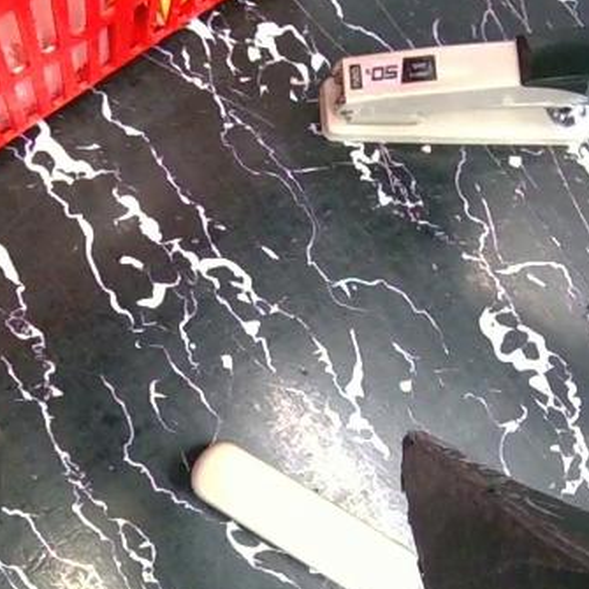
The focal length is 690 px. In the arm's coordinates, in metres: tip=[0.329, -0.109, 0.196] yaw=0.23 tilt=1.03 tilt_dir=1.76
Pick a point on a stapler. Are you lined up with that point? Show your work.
Stapler: pixel (540, 88)
Going straight down, the gripper lands at: (175, 454)
Gap right in the picture ≈ 0.164 m
Gap up in the picture ≈ 0.171 m
Picture right, in the arm's axes = (cos(yaw), sin(yaw)) = (cos(0.23), sin(0.23)) = (0.974, 0.228)
Picture up, in the arm's axes = (-sin(yaw), cos(yaw)) = (-0.228, 0.974)
Move = gap right * picture right + gap up * picture up = 0.164 * (0.974, 0.228) + 0.171 * (-0.228, 0.974) = (0.121, 0.204) m
New position = tip + move = (0.329, -0.109) + (0.121, 0.204) = (0.450, 0.095) m
Length of the move = sqrt(0.121^2 + 0.204^2) = 0.237 m
Lined up (within 0.02 m)? 0.237 >= 0.02, so no
